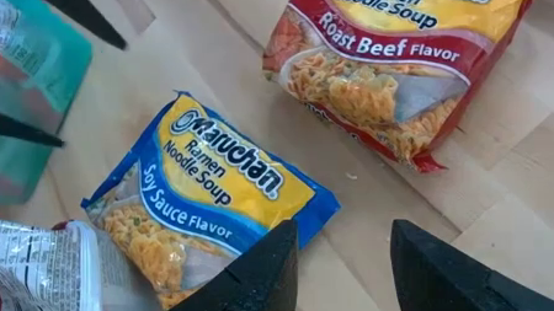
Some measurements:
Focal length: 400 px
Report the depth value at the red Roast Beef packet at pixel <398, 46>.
0.20 meters.
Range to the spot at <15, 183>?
0.37 meters.
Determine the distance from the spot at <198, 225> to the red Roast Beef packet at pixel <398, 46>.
0.14 meters.
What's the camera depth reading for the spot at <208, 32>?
0.34 meters.
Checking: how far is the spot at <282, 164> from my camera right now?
0.23 meters.
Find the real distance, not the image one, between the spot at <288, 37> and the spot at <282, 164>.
0.08 meters.
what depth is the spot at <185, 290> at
0.21 meters.
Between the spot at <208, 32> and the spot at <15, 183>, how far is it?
0.22 meters.
